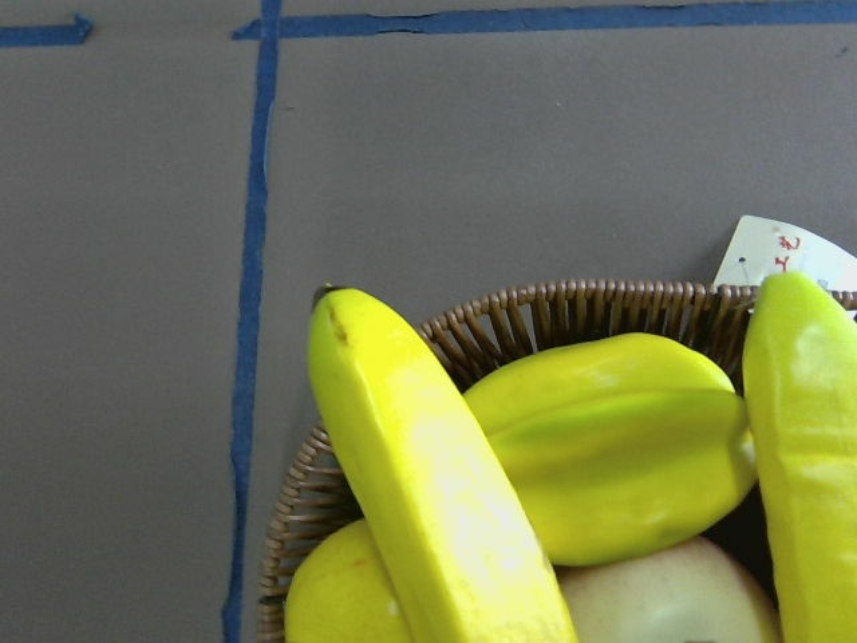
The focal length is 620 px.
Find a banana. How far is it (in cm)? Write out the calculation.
Position in the image: (469, 568)
Opposite edges: (360, 505), (491, 450)
Span in pixels = √((491 - 360)² + (505 - 450)²) = 142 px
Physical span ≈ 3.8 cm
Distance = focal length × physical span / span in pixels = 620 × 3.8 / 142 = 16.6 cm
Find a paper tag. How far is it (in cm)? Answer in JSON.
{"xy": [766, 247], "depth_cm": 24.3}
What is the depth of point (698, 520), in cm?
18.3
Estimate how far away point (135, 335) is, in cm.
27.8
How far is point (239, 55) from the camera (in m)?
0.28
